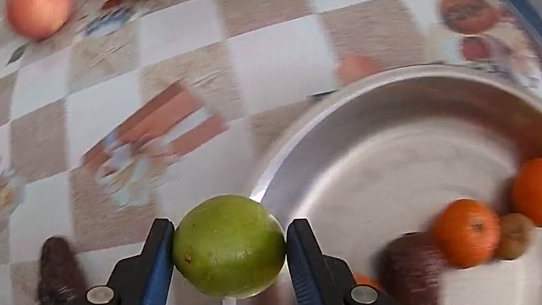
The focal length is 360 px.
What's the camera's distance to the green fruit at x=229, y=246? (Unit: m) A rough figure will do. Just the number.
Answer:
0.11
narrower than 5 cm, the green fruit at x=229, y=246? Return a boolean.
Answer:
True
